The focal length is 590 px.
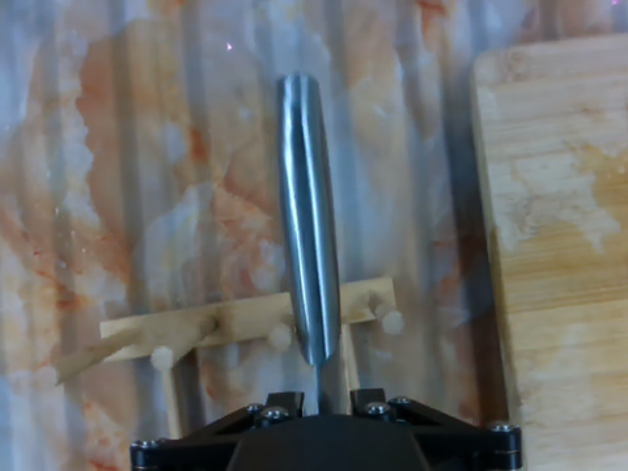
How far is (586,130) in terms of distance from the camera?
1.031 feet

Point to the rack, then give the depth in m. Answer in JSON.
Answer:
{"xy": [234, 326], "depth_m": 0.328}

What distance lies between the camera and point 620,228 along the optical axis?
313 millimetres

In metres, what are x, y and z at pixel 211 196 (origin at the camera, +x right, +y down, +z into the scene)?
(-0.058, -0.022, 0.334)

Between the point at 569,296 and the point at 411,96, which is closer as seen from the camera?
the point at 569,296

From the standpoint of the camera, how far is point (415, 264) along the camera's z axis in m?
0.33

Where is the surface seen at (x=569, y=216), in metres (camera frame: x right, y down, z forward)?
(0.137, -0.010, 0.314)

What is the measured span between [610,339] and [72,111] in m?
0.32

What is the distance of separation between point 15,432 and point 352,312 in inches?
7.87

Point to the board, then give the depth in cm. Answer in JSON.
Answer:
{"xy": [615, 262], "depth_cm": 31.3}

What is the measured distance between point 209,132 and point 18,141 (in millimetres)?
106

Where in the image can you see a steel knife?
(305, 224)

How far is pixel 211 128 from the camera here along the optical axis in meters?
0.33

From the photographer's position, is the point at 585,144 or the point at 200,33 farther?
the point at 200,33

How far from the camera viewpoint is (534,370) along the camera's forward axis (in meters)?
0.31

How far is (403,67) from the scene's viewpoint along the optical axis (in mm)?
334

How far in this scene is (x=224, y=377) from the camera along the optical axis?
0.33 metres

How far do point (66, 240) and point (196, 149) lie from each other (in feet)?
0.29

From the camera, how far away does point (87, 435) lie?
13.13 inches
